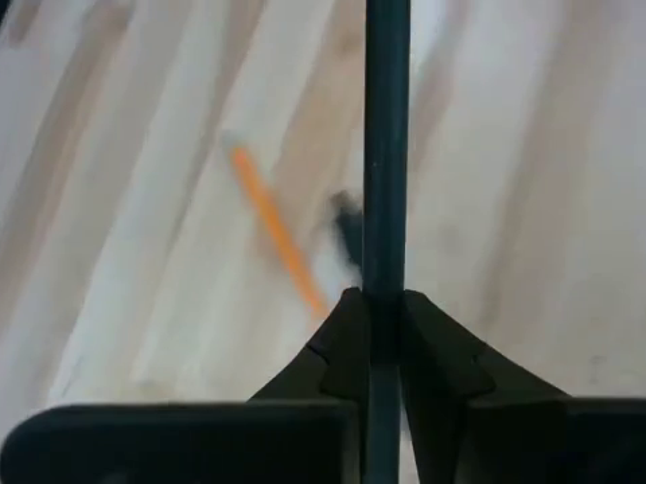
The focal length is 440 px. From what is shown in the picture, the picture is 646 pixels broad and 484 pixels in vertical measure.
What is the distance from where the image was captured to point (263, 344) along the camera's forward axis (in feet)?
0.838

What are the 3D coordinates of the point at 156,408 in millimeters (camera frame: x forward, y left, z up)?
(38, 14, -14)

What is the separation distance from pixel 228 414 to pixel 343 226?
21.7 centimetres

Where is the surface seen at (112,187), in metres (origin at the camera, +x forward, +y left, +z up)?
(0.290, 0.135, 0.035)

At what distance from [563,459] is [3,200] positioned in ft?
1.182

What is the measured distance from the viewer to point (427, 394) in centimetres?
7.3

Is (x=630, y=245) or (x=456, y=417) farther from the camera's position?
(x=630, y=245)

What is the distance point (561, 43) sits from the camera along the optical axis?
0.245m

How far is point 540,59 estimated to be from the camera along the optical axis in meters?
0.246

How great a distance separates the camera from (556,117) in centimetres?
23.9

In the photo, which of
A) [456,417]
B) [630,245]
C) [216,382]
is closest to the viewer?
[456,417]

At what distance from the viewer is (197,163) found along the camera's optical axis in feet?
0.920

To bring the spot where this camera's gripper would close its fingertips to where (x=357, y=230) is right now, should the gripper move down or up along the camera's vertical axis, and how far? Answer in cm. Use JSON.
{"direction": "up", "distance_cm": 2.4}

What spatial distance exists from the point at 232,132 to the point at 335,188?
77 mm

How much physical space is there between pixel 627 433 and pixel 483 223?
0.712ft

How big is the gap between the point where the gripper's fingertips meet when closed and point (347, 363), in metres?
0.042

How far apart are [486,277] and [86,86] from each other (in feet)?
0.947

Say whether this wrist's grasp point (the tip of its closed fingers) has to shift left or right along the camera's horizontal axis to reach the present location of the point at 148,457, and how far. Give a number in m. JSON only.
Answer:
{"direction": "left", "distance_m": 0.031}

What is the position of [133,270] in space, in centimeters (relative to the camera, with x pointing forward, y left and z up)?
(27.8, 11.7, -1.8)

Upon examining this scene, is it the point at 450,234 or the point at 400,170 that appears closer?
the point at 400,170

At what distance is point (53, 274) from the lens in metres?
0.289

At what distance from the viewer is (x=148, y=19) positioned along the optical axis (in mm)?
304

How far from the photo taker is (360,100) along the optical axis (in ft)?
0.868

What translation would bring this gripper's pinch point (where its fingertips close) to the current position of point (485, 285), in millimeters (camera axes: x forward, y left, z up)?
(127, -72, -6)

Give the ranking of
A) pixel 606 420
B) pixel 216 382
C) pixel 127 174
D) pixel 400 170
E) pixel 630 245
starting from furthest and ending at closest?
pixel 127 174, pixel 216 382, pixel 630 245, pixel 400 170, pixel 606 420

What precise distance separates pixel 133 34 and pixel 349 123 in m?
0.166
